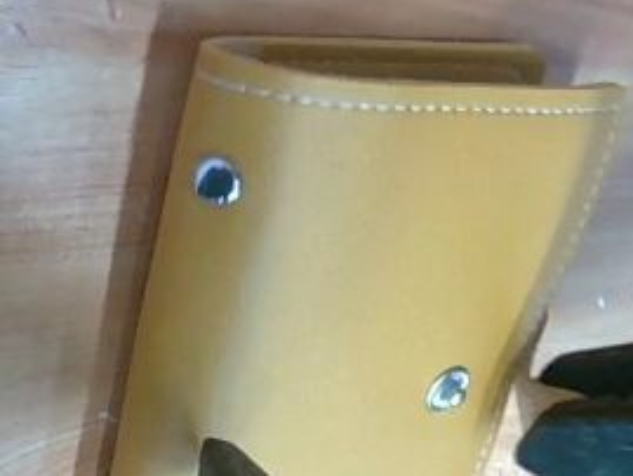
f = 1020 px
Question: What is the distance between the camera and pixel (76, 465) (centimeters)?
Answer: Seen from the camera, pixel (76, 465) lies at a depth of 16 cm.

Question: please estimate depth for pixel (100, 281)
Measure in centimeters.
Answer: Pixel (100, 281) is at a depth of 15 cm.

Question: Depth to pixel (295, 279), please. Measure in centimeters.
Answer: The z-distance from the camera to pixel (295, 279) is 15 cm.

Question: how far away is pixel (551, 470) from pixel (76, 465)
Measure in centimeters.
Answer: From pixel (76, 465) to pixel (551, 470) it is 8 cm.

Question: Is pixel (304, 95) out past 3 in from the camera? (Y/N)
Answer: Y

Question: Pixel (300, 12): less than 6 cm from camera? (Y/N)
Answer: N

